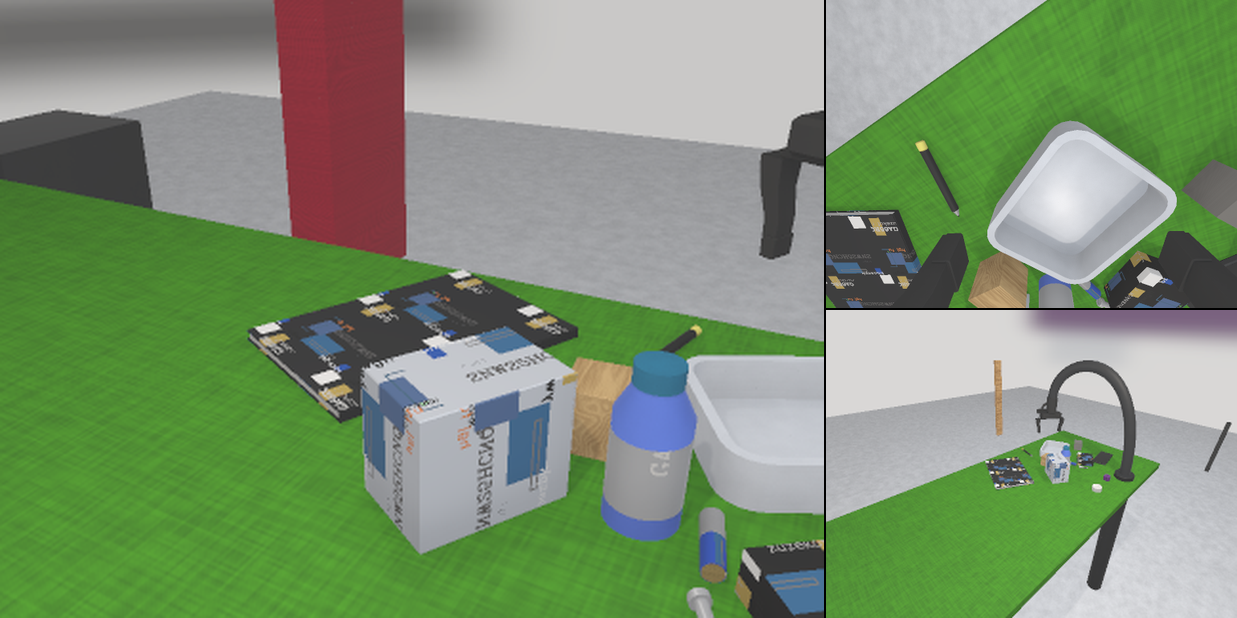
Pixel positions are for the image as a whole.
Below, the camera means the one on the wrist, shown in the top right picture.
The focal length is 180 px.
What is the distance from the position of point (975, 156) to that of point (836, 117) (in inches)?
52.02

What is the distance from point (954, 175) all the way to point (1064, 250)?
171 millimetres

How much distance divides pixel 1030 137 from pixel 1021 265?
0.187 m

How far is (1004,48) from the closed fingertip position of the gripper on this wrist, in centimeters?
16.1

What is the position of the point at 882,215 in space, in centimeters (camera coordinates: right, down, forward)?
(-18.3, 7.5, 22.3)

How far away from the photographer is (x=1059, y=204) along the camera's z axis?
0.215m

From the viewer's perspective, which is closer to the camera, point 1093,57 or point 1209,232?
point 1093,57

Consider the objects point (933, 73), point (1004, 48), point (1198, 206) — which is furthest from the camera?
point (933, 73)

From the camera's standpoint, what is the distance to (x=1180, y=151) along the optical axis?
0.189 metres

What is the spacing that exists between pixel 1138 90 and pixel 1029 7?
0.859 m

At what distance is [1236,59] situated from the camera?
15.6 centimetres

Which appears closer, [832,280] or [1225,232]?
[1225,232]

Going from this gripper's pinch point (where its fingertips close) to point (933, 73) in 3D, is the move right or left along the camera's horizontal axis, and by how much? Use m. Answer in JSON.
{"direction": "left", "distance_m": 0.509}

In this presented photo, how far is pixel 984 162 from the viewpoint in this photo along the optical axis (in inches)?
7.93

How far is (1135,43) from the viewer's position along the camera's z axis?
0.505ft

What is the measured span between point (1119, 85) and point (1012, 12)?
863mm

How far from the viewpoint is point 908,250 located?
0.808 ft

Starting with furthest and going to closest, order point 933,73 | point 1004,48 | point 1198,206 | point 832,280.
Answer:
point 933,73 > point 832,280 > point 1198,206 > point 1004,48

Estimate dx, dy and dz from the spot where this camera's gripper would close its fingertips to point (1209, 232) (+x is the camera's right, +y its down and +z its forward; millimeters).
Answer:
(205, 46, 126)

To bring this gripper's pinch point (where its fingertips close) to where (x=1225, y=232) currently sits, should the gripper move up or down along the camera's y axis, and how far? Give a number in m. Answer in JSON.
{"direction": "down", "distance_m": 0.046}

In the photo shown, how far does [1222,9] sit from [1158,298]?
0.311 meters

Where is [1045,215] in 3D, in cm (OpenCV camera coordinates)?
(1.7, 7.6, 22.3)

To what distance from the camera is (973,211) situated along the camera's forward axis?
228 millimetres

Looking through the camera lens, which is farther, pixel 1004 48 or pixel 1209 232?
pixel 1209 232

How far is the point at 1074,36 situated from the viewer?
154 mm

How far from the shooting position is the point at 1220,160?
0.625ft

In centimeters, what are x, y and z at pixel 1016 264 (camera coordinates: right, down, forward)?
(-2.0, 15.1, 24.8)
